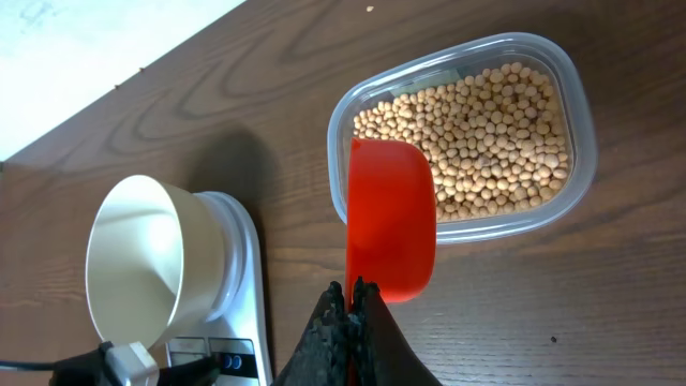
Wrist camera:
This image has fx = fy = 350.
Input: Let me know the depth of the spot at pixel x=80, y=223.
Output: It's roughly 601 mm from the lens.
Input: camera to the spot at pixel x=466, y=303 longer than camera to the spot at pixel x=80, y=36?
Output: nope
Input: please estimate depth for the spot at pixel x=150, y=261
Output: Depth: 402 mm.
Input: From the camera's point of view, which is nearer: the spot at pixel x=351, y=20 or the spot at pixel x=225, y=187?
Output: Closer: the spot at pixel x=351, y=20
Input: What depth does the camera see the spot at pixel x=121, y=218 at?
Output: Close to 375 mm.
